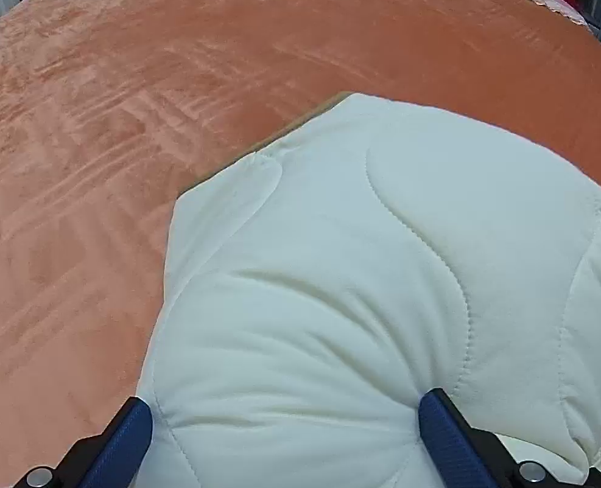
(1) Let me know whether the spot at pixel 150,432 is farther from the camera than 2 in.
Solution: yes
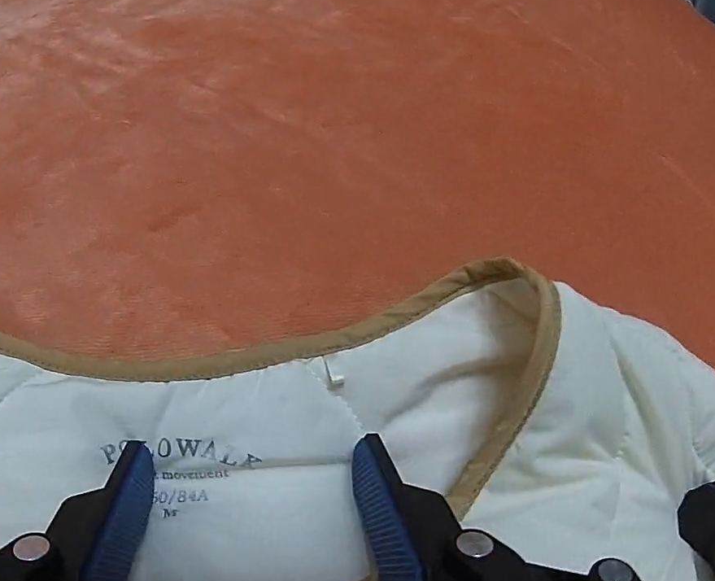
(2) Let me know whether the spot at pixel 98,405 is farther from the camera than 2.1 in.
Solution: yes
